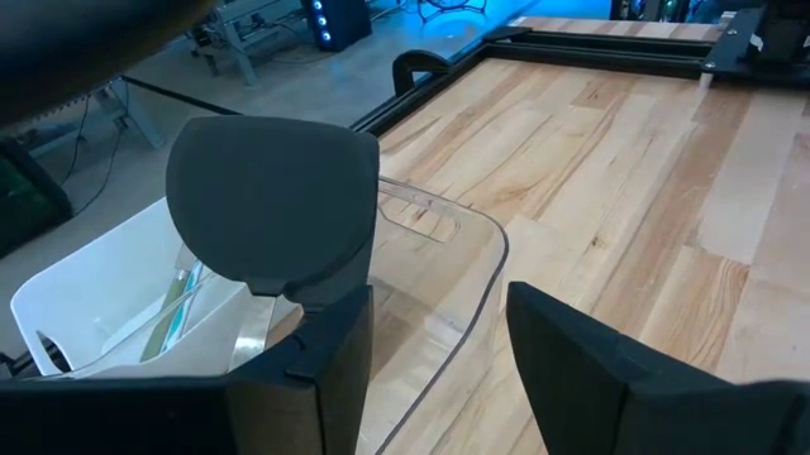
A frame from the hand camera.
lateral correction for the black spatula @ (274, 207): Left
